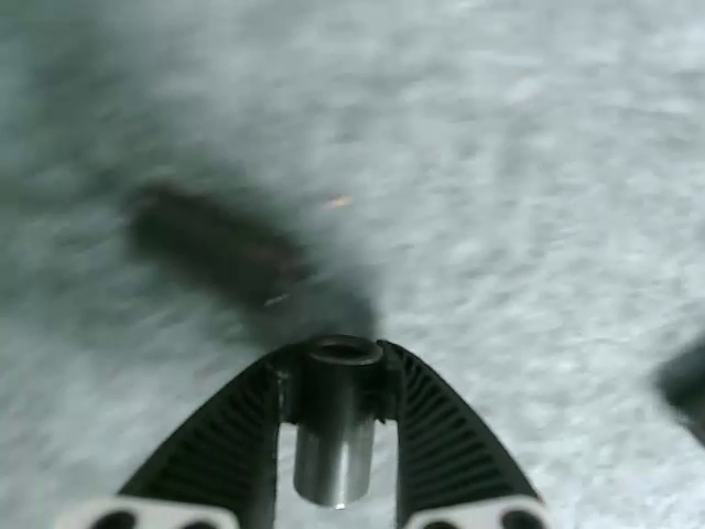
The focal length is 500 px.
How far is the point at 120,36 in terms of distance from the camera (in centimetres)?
10.5

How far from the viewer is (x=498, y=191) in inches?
4.54

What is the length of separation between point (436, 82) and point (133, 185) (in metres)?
0.072

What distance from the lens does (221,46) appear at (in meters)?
0.106

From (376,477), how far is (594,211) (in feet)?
0.293

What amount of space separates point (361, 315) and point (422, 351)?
0.71 inches

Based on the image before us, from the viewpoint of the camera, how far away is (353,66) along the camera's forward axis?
0.351 ft

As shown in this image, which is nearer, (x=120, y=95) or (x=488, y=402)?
(x=120, y=95)

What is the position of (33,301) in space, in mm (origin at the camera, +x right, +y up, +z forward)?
(-80, -9, 120)

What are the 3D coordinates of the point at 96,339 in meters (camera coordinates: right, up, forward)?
(-0.066, -0.019, 0.123)

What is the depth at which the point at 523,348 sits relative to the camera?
126mm

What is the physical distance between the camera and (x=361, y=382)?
0.351ft

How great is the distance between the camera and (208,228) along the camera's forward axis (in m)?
0.116

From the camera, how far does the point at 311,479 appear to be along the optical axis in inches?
4.40

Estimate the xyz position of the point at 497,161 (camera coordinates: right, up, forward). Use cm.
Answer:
(3.0, 2.4, 11.3)

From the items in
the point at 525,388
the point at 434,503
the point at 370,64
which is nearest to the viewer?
the point at 434,503

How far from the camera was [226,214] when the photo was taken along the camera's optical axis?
11.6cm

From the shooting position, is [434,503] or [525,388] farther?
[525,388]

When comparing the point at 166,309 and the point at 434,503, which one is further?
the point at 166,309

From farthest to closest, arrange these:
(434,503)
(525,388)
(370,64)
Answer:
1. (525,388)
2. (370,64)
3. (434,503)

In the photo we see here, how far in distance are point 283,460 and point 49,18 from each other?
117 mm

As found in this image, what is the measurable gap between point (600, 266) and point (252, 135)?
3.44 inches

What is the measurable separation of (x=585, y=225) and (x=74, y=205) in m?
0.119
